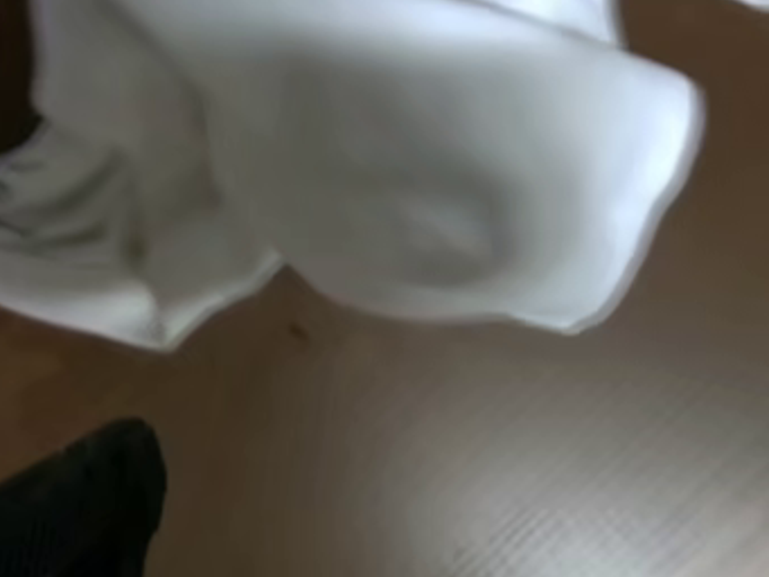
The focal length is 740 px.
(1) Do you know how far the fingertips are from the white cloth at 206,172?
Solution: About 13.2 centimeters straight-line.
